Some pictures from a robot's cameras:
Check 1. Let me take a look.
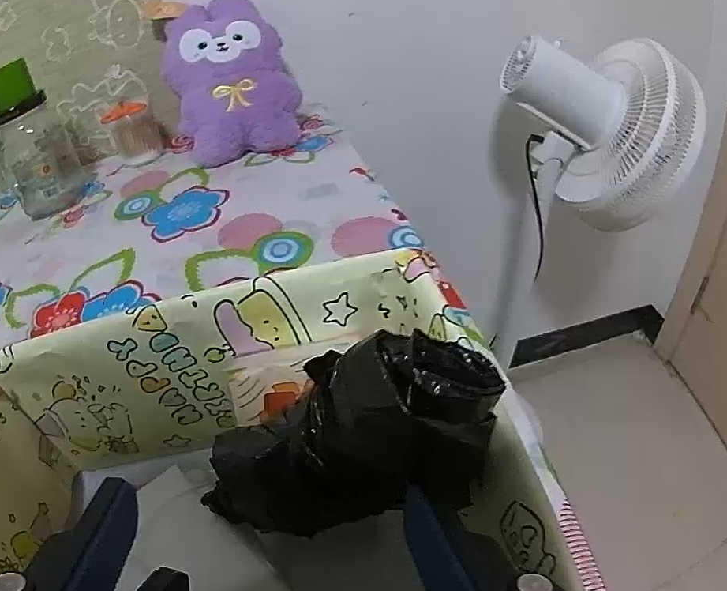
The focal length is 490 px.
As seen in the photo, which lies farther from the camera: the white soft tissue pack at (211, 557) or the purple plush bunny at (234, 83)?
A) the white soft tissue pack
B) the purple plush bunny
B
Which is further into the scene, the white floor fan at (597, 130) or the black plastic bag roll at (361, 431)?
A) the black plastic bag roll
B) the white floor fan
B
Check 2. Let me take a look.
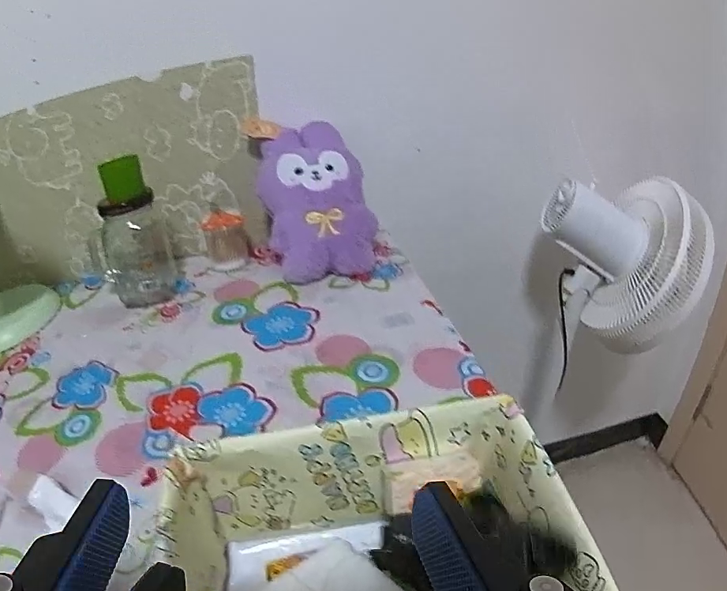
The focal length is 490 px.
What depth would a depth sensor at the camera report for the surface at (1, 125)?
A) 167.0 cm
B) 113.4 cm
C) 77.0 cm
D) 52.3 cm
D
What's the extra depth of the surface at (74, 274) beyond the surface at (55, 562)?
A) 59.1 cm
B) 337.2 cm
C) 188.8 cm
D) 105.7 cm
A
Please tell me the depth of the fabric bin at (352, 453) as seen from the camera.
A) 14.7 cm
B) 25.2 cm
B
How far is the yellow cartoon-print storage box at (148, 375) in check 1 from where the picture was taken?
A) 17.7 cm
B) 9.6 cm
A
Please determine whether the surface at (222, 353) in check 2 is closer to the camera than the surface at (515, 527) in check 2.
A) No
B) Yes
A
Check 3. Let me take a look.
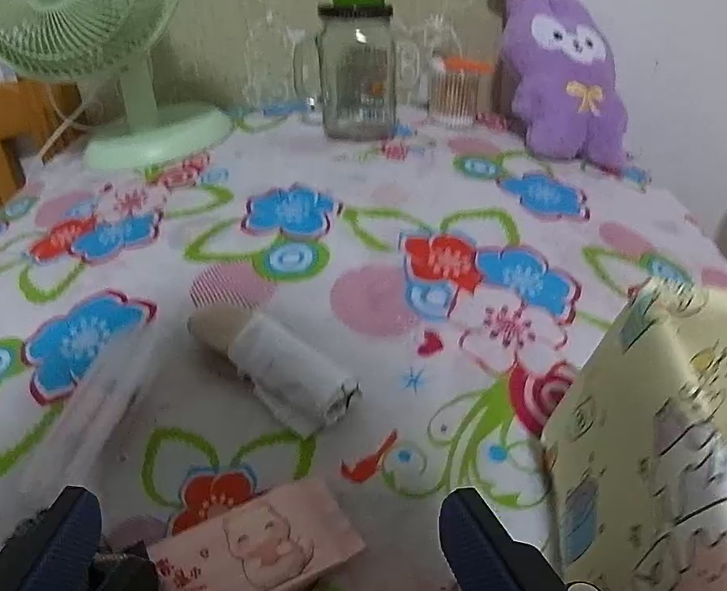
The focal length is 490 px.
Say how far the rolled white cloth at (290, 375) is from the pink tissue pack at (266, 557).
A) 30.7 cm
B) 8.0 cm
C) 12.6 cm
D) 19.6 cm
B
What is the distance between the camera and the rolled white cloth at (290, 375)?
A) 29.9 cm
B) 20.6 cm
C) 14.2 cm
B
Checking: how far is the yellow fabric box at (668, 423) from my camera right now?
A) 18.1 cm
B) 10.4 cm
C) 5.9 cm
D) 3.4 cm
B
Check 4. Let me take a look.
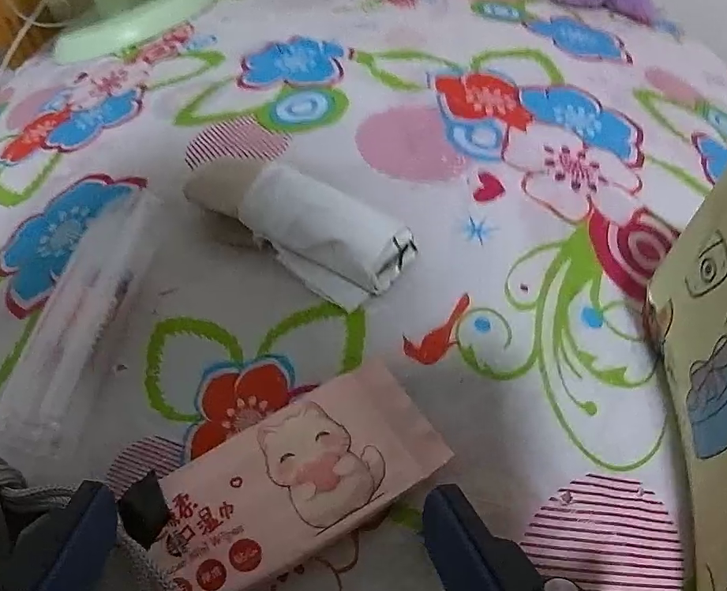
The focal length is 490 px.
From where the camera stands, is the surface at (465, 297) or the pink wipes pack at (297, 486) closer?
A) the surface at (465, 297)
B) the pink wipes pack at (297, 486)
B
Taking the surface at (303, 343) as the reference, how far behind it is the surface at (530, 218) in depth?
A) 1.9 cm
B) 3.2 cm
B
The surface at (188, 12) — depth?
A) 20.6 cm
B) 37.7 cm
B
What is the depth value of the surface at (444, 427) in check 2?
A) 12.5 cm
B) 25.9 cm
B
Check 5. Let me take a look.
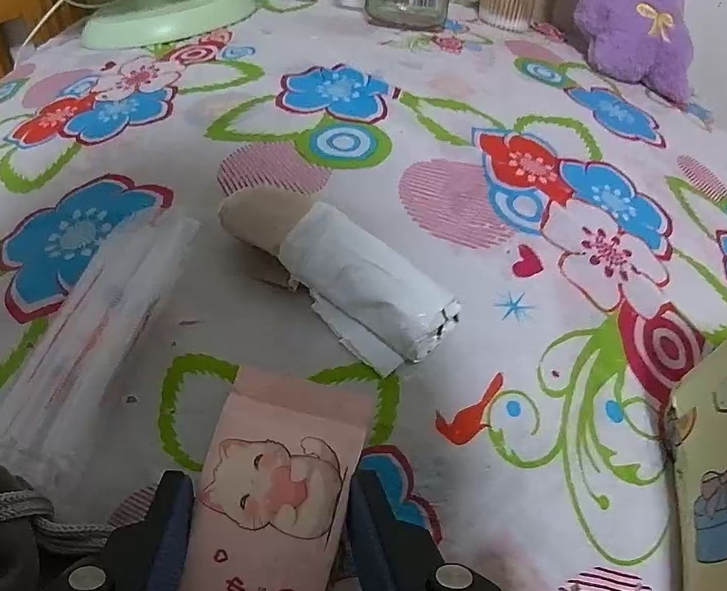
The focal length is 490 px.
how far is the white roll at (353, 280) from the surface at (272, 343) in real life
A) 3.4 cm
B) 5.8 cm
A
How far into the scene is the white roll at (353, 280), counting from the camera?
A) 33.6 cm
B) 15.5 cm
B
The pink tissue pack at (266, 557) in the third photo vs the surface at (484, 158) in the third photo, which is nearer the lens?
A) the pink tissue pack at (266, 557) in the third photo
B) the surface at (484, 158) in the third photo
A
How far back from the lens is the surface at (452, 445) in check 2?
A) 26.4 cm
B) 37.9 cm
A
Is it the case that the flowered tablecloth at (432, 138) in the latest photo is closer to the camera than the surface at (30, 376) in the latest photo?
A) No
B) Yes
A
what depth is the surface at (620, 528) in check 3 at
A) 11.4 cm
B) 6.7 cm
A
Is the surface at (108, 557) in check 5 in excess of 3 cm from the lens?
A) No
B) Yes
B
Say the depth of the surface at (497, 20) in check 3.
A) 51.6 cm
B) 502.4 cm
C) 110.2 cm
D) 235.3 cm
A
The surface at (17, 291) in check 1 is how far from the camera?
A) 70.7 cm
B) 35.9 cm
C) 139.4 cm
B
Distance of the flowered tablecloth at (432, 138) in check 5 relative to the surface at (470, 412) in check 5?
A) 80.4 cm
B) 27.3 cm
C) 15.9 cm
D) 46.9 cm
C
